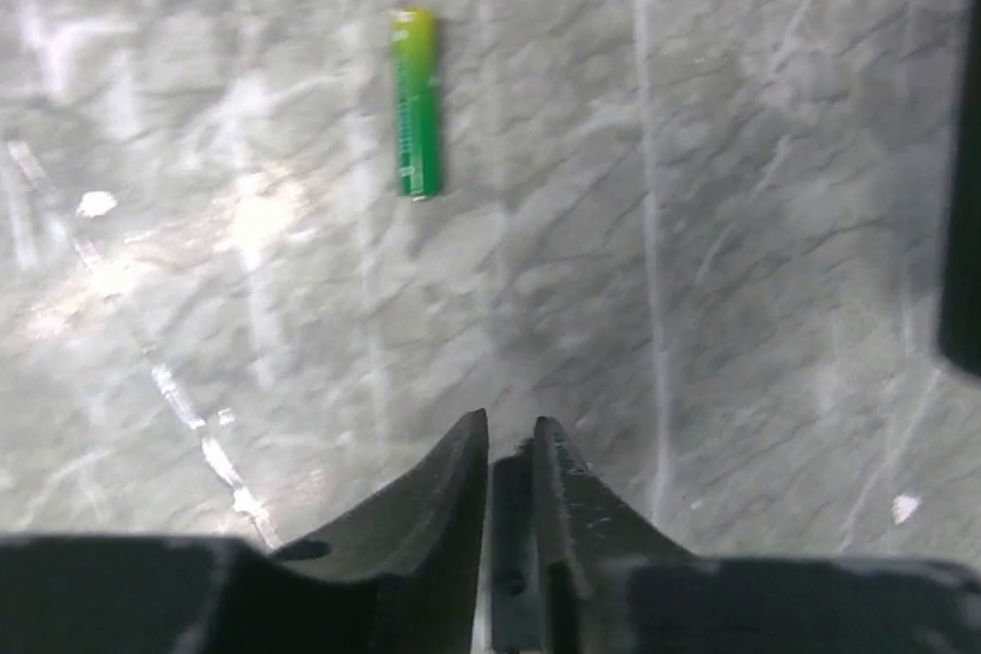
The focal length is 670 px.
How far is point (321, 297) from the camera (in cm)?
17.4
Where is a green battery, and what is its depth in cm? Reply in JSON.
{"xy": [413, 23], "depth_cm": 15.6}
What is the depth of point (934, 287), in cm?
19.6
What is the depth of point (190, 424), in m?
0.177
